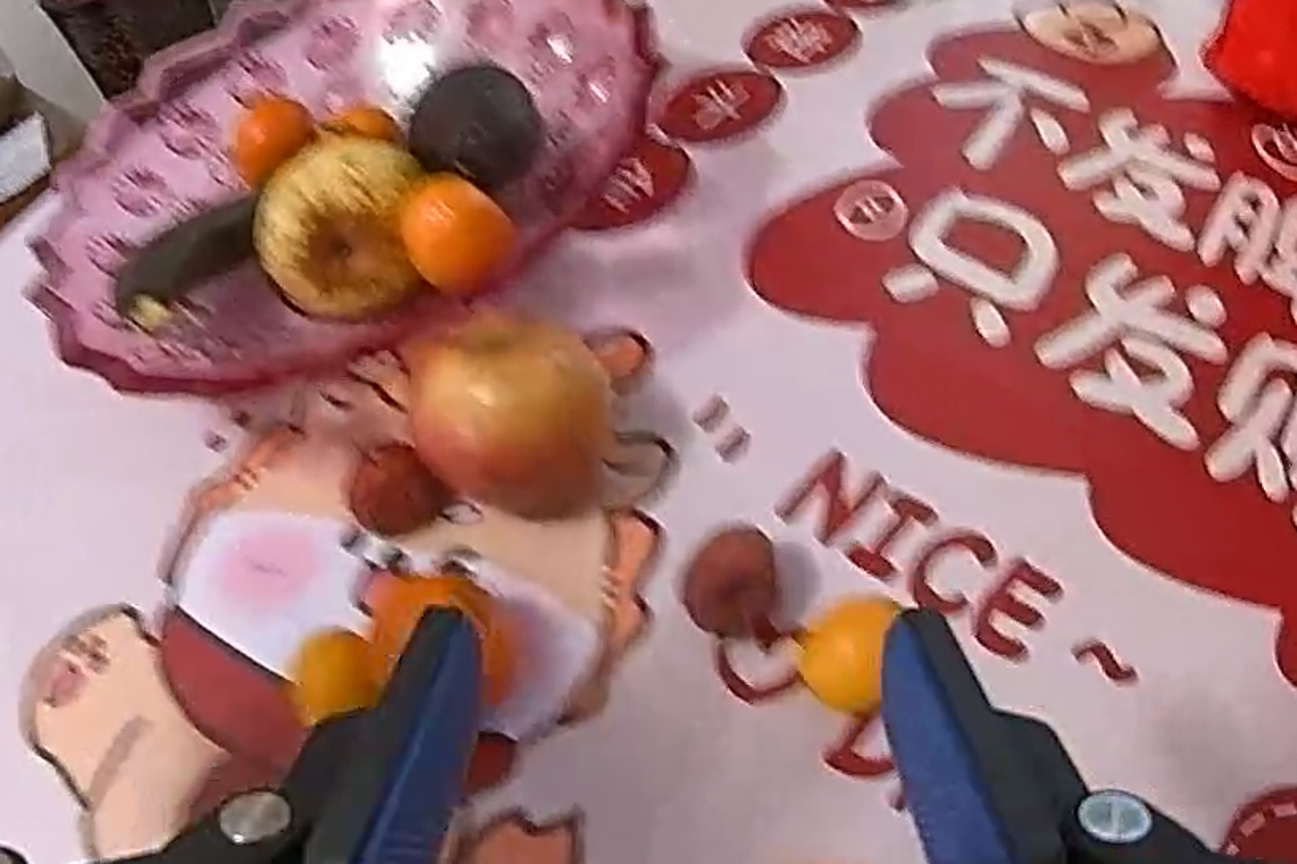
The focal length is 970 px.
**If the picture loses rows of pixels from its top, does the red apple outlast the little tangerine @ column 452, row 225?**
Yes.

**Scanning this photo from top to bottom, which do you reach first, the red apple or the little tangerine @ column 452, row 225?**
The little tangerine.

